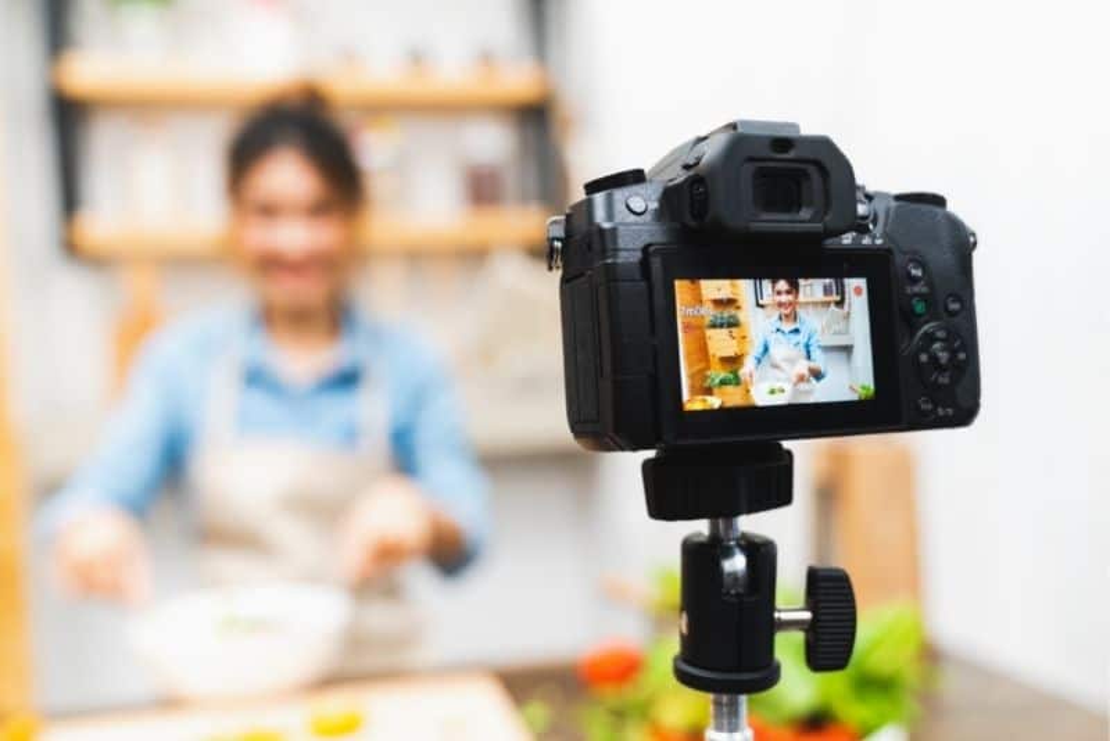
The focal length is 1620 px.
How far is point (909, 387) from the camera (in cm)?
54.0
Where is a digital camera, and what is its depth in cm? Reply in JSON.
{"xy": [761, 300], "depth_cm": 52.3}
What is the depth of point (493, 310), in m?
1.82
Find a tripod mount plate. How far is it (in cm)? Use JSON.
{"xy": [718, 480], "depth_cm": 53.6}
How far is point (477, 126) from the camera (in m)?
1.91
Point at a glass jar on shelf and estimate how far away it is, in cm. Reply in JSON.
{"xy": [487, 158], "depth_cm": 188.6}
